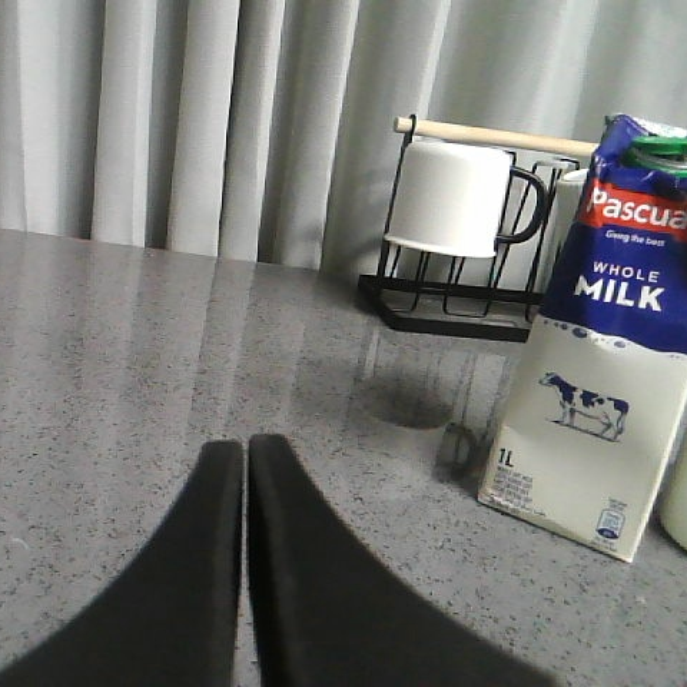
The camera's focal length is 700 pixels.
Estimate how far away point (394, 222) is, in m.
0.624
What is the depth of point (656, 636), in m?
0.293
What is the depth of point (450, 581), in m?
0.307
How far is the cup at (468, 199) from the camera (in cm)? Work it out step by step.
True span ≈ 9.0 cm
Endpoints: (458, 257), (479, 147)
Apparent span = √((479 − 458)² + (257 − 147)²) = 112 px
Depth = focal length × true span ÷ apparent span = 700 × 9.0 ÷ 112 = 56.2 cm
